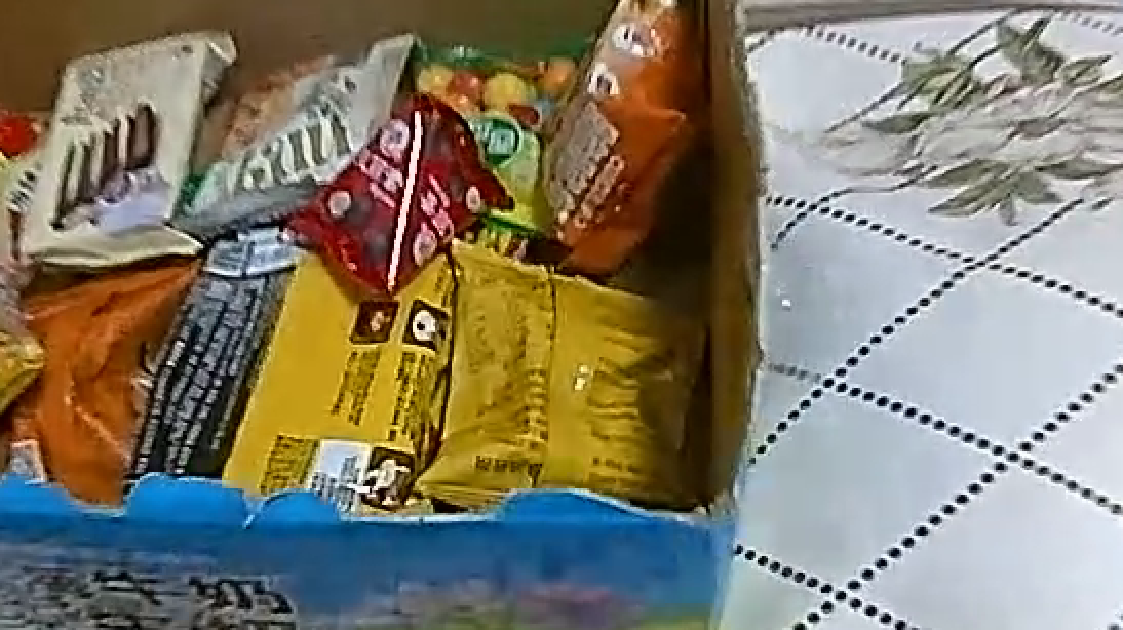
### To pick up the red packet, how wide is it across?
4.4 centimetres

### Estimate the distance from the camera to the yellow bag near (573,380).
38.8 centimetres

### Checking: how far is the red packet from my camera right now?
42.2 centimetres

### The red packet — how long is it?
6.6 centimetres

